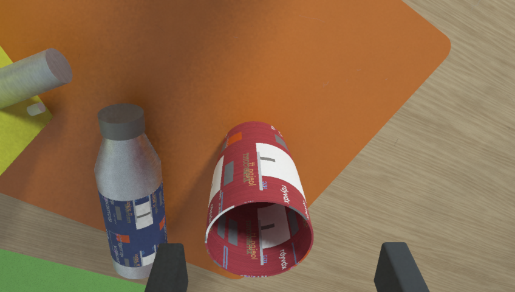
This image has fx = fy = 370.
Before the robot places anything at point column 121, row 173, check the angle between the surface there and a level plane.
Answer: around 21 degrees
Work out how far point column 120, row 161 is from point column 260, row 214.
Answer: around 10.8 cm
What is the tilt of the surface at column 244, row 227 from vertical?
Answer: around 2 degrees
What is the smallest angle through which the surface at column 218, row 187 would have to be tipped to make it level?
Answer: around 89 degrees
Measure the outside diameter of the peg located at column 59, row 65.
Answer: around 2.2 cm
